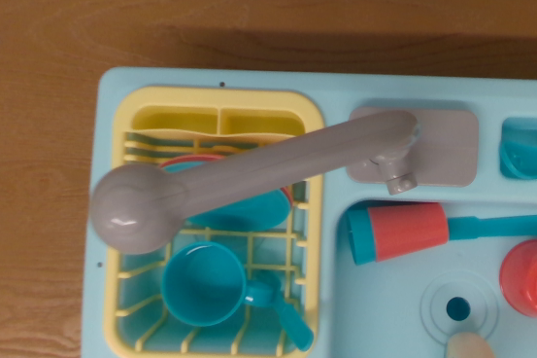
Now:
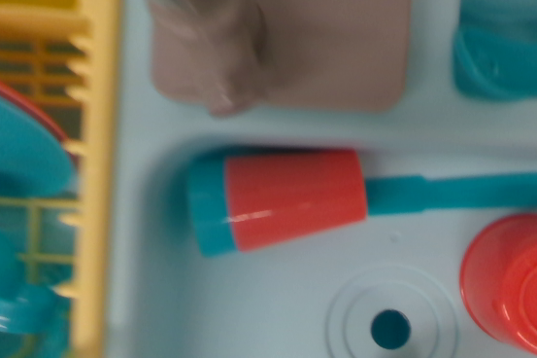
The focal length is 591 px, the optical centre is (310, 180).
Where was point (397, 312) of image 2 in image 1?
[462, 298]
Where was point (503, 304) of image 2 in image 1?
[527, 290]
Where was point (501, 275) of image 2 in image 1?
[525, 273]
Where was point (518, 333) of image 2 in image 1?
[536, 306]
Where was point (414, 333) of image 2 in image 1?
[472, 310]
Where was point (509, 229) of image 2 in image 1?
[528, 248]
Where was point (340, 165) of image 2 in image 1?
[432, 212]
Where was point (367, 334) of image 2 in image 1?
[444, 311]
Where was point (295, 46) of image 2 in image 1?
[422, 156]
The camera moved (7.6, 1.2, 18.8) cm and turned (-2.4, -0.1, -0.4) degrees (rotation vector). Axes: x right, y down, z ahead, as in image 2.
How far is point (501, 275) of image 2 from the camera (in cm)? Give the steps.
Match in image 1: (525, 273)
Lens distortion: small
Corrected for the turn = (525, 273) rotated by (2.4, 0.1, 0.4) degrees = (524, 249)
Parallax in y = 249 − 275 = -26 px
Pixels from centre = 249 − 180 = 69 px
Depth = (focal length × move down − pixels from centre × move ahead) / parallax = (591 × 1.2 − 69 × 18.8) / (-26) = (709.2 − 1297.2) / (-26) = -588 / (-26) = 22.6 cm
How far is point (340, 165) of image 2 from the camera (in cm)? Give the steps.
Match in image 1: (432, 212)
Lens distortion: small
Corrected for the turn = (432, 212) rotated by (2.4, 0.1, 0.4) degrees = (433, 188)
Parallax in x = 433 − 340 = 93 px
Pixels from centre = 433 − 310 = 123 px
Depth = (focal length × move right − pixels from centre × move ahead) / parallax = (591 × 7.6 − 123 × 18.8) / 93 = (4491.6 − 2312.4) / 93 = 2179.2 / 93 = 23.4 cm
